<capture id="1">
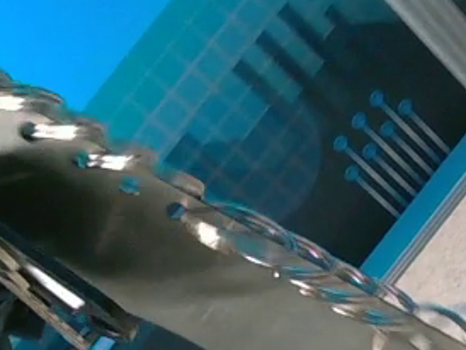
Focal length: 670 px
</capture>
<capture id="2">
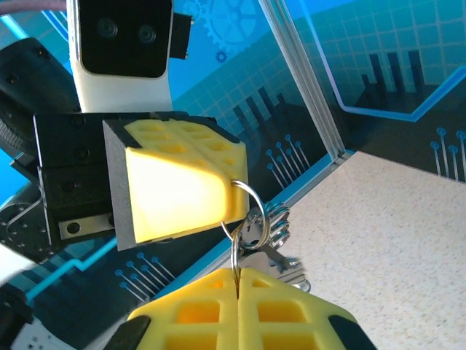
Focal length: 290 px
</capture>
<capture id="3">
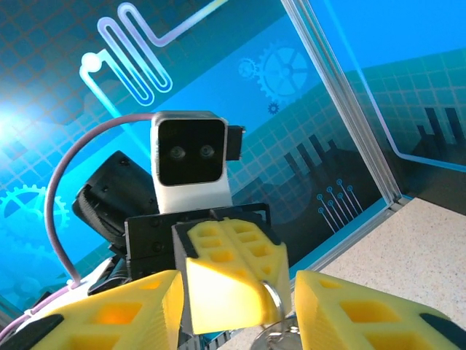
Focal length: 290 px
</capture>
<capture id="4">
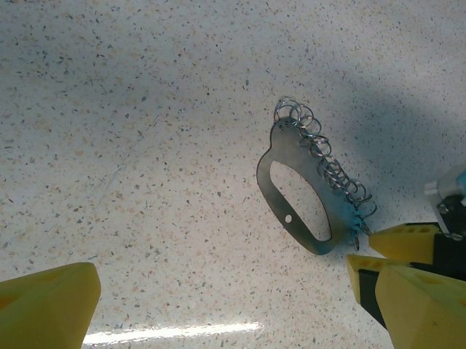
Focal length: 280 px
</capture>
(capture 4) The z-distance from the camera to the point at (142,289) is twenty-one centimetres.
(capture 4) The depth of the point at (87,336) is nineteen centimetres.
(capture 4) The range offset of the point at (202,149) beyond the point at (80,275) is fifteen centimetres.
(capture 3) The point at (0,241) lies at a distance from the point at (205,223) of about seventy-six centimetres.
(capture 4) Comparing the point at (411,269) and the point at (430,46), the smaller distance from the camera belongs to the point at (411,269).
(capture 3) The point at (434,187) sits seventy centimetres from the camera.
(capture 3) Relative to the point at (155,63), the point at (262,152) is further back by eleven centimetres.
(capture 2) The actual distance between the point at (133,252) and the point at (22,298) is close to thirty-eight centimetres.
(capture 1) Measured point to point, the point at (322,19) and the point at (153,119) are twenty-four centimetres apart.
